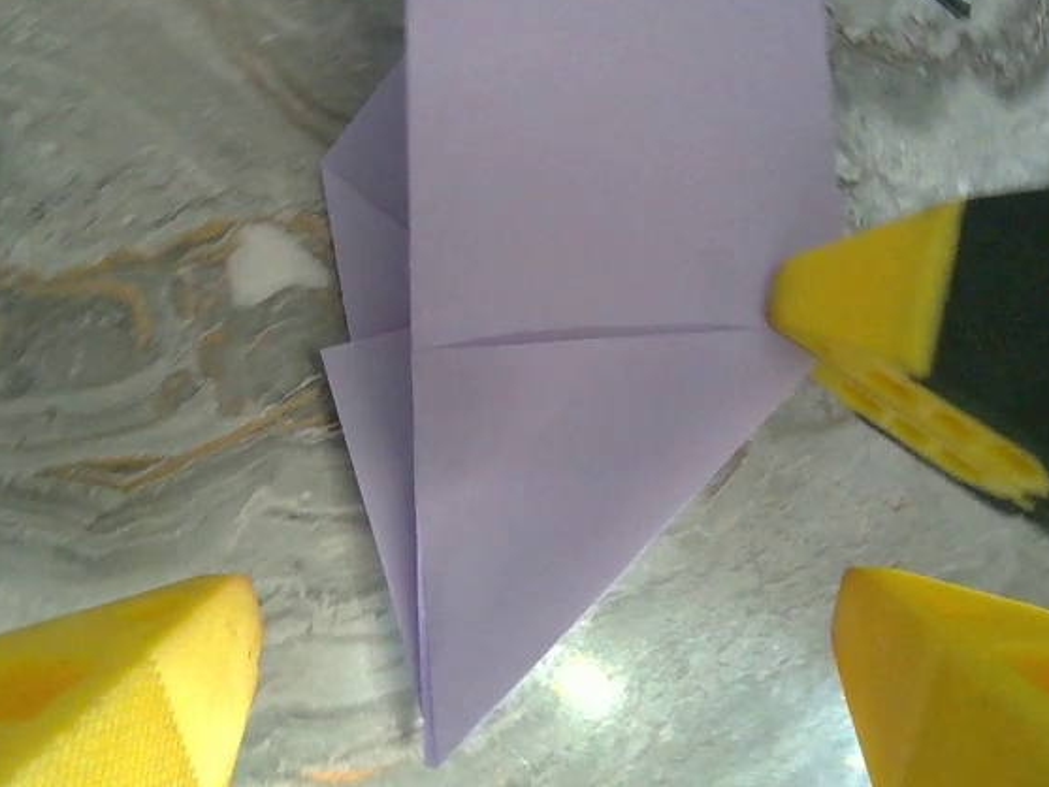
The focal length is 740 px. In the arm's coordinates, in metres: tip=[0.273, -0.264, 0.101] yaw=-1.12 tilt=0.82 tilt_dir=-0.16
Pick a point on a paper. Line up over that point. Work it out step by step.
Paper: at (599, 166)
Spot straight below the gripper: (340, 557)
Gap right in the image ≈ 0.031 m
Gap up in the image ≈ 0.078 m
Image right, in the arm's axes = (cos(yaw), sin(yaw)) = (cos(-1.12), sin(-1.12)) = (0.436, -0.900)
Image up, in the arm's axes = (-sin(yaw), cos(yaw)) = (0.900, 0.436)
Move = gap right · image right + gap up · image up = 0.031 · (0.436, -0.900) + 0.078 · (0.900, 0.436) = (0.084, 0.006) m
New position = tip + move = (0.273, -0.264) + (0.084, 0.006) = (0.357, -0.258) m
Distance to move = √(0.084² + 0.006²) = 0.084 m
Lined up before moving (within 0.02 m)? 0.084 ≥ 0.02, so no
